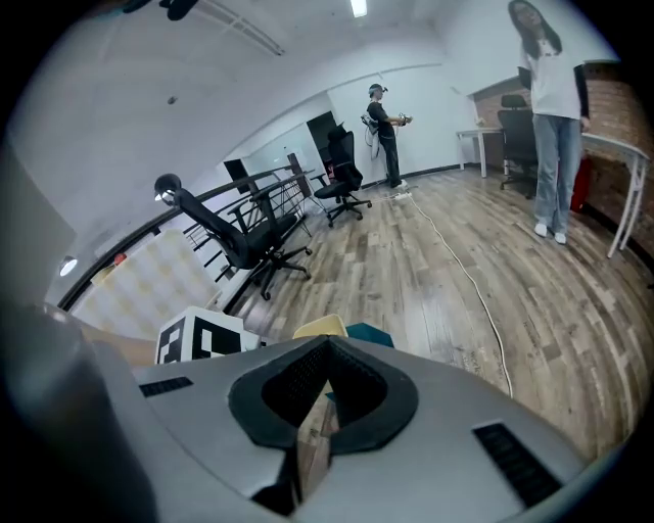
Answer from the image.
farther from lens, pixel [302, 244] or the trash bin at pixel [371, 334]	pixel [302, 244]
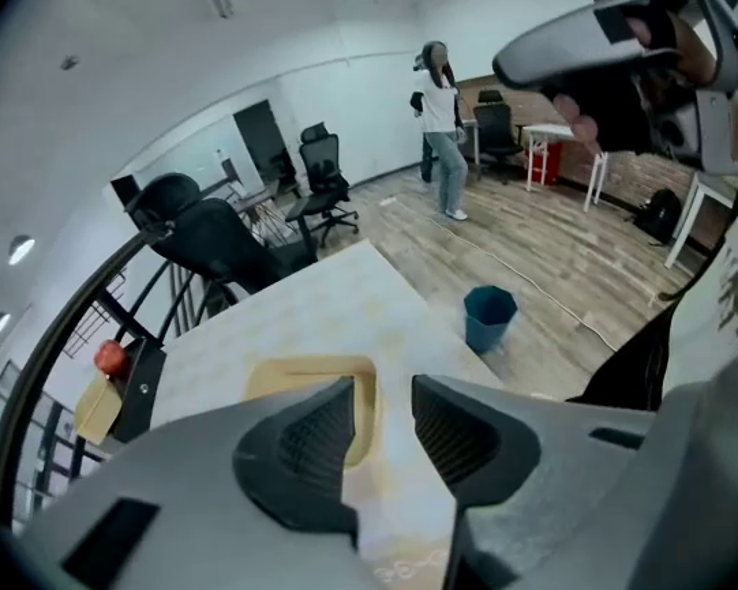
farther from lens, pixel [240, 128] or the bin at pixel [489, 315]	pixel [240, 128]
